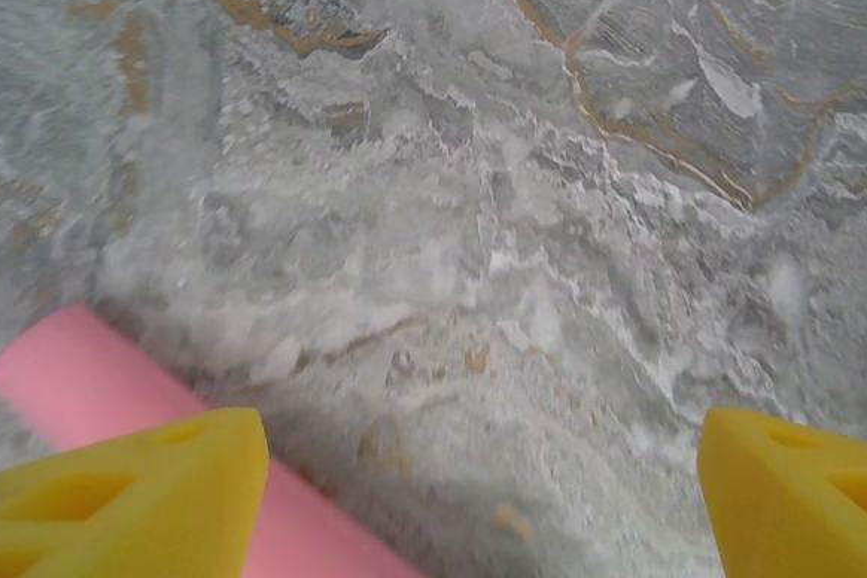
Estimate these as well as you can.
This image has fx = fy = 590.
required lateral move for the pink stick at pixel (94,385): left
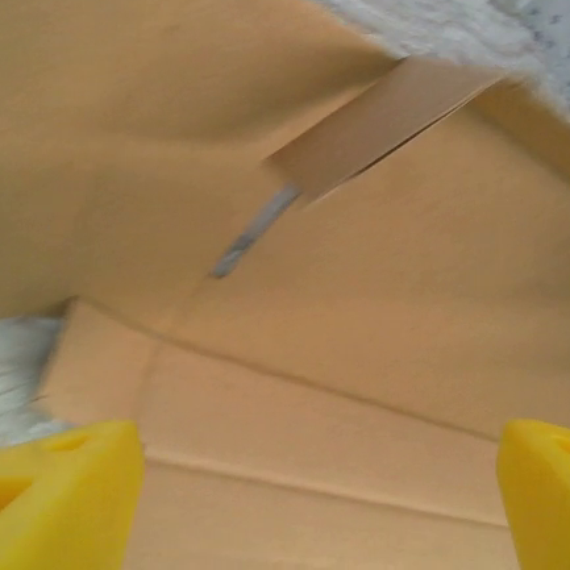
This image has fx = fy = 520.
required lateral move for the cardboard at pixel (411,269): right
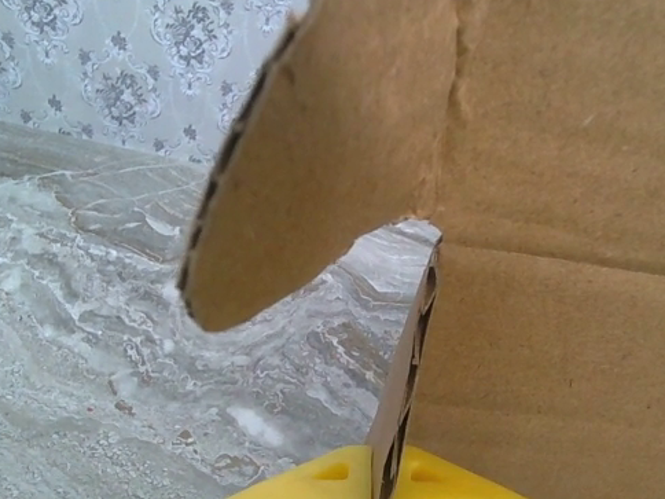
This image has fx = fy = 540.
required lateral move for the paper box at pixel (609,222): right
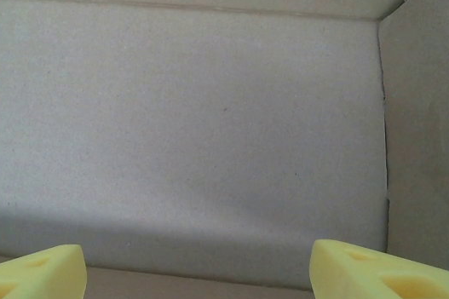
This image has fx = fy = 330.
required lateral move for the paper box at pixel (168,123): left
